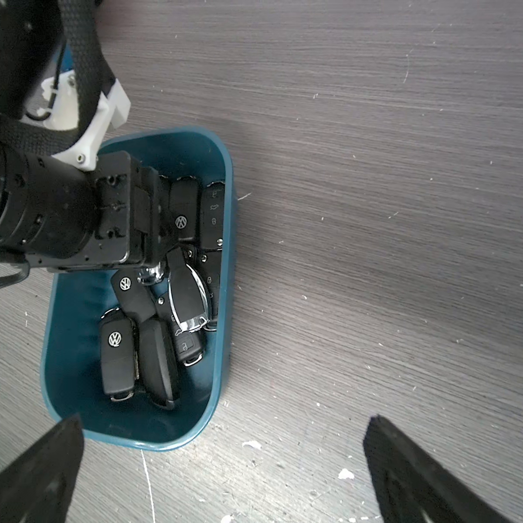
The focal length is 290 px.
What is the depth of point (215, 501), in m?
0.253
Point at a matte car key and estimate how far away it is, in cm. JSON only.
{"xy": [133, 295], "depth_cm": 28.7}
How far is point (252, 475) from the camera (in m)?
0.247
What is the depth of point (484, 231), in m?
0.232
